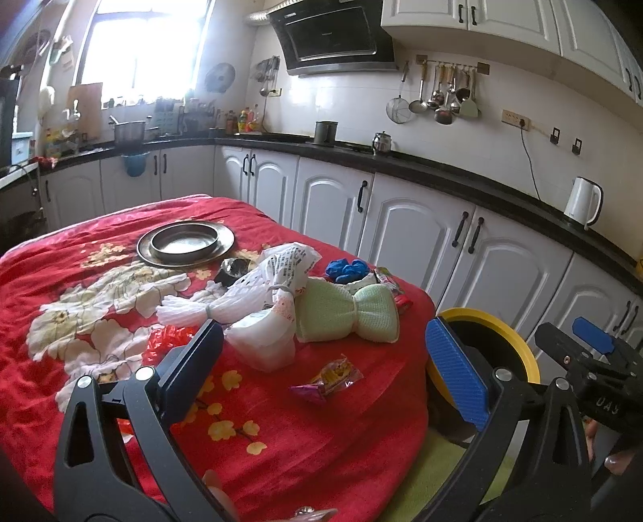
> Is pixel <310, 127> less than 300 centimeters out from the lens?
yes
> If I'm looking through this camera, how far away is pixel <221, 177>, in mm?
approx. 1553 millimeters
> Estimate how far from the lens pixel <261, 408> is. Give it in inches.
approx. 7.5 inches
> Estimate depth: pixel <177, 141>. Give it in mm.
approx. 1281 millimeters
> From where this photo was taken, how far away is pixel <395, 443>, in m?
approx. 0.184 meters
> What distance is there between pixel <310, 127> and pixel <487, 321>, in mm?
approx. 1698 millimeters
